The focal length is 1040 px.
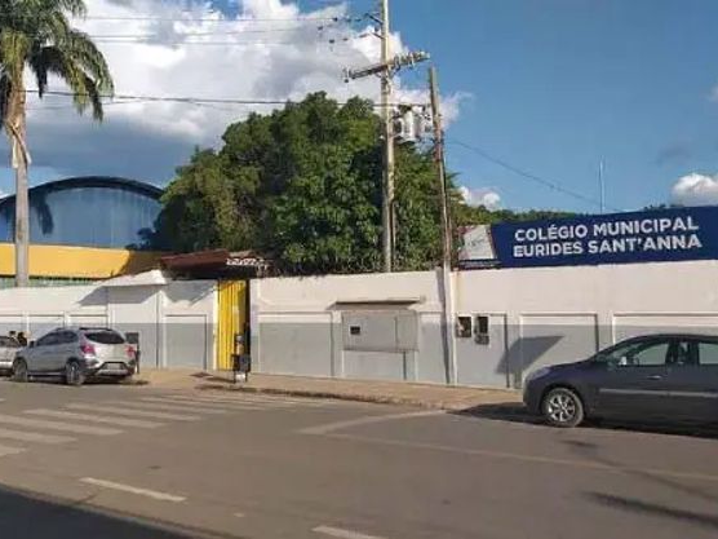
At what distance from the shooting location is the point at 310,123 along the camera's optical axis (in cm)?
4487

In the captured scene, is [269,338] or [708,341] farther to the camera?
[269,338]

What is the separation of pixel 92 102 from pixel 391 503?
3182 cm

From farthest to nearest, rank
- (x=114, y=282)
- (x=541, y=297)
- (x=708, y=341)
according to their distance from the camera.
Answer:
(x=114, y=282), (x=541, y=297), (x=708, y=341)

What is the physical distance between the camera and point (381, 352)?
25.2 metres

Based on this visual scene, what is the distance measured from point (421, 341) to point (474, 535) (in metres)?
16.3

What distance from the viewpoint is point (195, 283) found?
30.5 meters

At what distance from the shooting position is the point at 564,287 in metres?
21.9

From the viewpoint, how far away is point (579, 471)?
11409 mm

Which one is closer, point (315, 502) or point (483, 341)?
point (315, 502)

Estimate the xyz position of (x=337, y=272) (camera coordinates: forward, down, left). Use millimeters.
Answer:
(29171, 72, 598)

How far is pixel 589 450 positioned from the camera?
1332 cm

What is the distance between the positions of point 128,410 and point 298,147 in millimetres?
25873

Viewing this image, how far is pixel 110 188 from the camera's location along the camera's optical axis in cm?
5486

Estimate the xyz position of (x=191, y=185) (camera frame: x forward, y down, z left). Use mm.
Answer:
(46741, -3778, 7525)

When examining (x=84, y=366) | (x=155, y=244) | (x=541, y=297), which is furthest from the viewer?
(x=155, y=244)

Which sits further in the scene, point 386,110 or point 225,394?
point 386,110

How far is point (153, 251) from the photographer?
5277 cm

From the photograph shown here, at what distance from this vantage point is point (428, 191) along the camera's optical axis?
3135 cm

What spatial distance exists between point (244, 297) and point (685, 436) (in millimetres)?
16356

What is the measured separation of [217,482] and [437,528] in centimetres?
311

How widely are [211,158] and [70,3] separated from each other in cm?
1056

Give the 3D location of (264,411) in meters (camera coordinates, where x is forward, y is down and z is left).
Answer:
(18.87, 2.58, 1.72)
